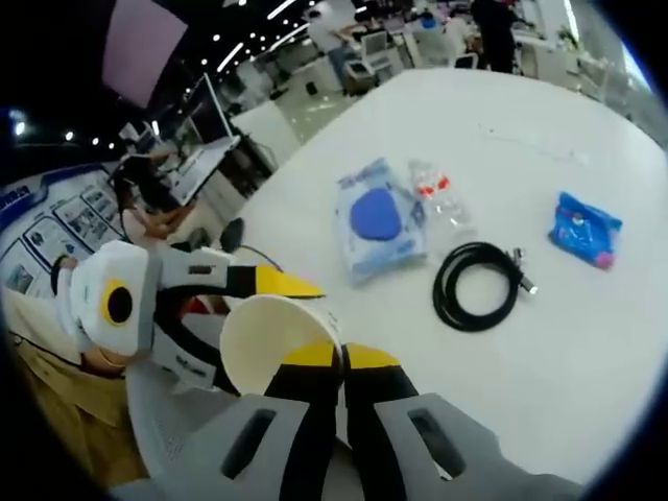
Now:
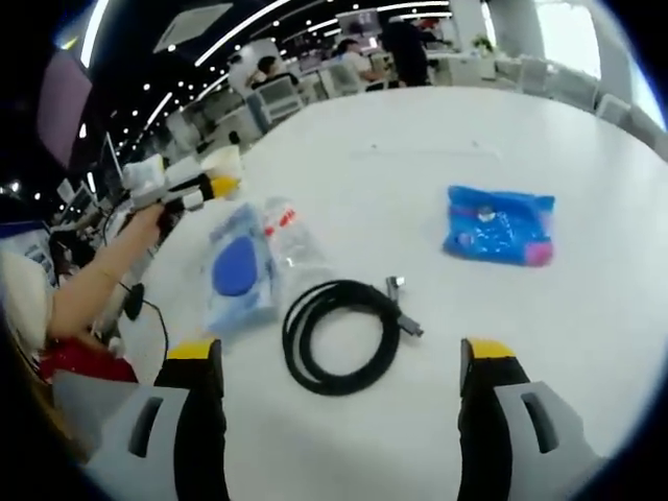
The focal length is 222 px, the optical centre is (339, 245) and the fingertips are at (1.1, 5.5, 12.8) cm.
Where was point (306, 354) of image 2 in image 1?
[451, 297]
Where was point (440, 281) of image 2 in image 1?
[544, 259]
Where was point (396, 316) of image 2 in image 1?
[519, 277]
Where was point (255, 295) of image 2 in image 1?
[409, 243]
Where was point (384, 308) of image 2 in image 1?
[511, 270]
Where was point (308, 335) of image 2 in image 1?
[454, 282]
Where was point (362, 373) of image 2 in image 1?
[493, 315]
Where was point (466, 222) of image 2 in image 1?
[564, 221]
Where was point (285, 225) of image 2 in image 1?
[443, 189]
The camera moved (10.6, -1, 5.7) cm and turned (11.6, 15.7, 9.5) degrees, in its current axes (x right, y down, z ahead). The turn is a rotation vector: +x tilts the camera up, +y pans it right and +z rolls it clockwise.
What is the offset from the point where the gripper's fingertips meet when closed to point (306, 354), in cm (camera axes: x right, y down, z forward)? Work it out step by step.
In image 1: (451, 297)
Lens distortion: too large to triangulate
Estimated depth ≈ 17.9 cm
Right of the camera ≈ -2.9 cm
Down from the camera ≈ 9.7 cm
From the fingertips = (right, down, depth) - fingertips = (-2.9, 9.7, 17.9) - (1.1, 5.5, 12.8) = (-4.0, 4.2, 5.1) cm
Would closing now pinch that exact spot? no
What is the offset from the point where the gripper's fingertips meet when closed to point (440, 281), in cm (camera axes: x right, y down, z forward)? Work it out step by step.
In image 1: (544, 259)
Lens distortion: too large to triangulate
Estimated depth ≈ 19.2 cm
Right of the camera ≈ 9.6 cm
Down from the camera ≈ 3.4 cm
From the fingertips = (right, down, depth) - fingertips = (9.6, 3.4, 19.2) - (1.1, 5.5, 12.8) = (8.5, -2.1, 6.4) cm
Would closing now pinch that exact spot? no
